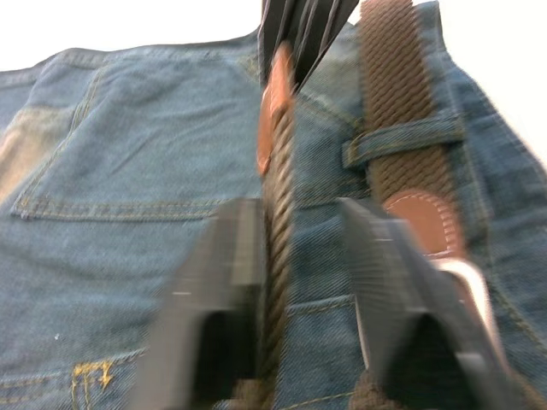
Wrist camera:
Prompt: What's the z-distance of the spot at (x=75, y=137) from the camera?
Response: ~22.9 cm

Prompt: Which object lies further away from the lens, the spot at (x=117, y=141) or the spot at (x=390, y=240)?
Response: The spot at (x=117, y=141)

Prompt: Depth estimate for the spot at (x=289, y=190), please.
Response: ~9.0 cm

Prompt: How far apart, point to point, are the spot at (x=289, y=190) and the spot at (x=338, y=310)?
Response: ~6.7 cm

Prompt: How far back from the lens is the spot at (x=285, y=257)?
Response: ~7.6 cm

Prompt: Under 40 cm from the camera, the spot at (x=144, y=231)? (yes/no)
Response: Yes

Prompt: How far into the scene is the spot at (x=338, y=310), counting from the camera?
Response: ~13.3 cm

Prompt: Straight-line distance, the spot at (x=117, y=141) to the spot at (x=285, y=257)?
Response: ~19.6 cm

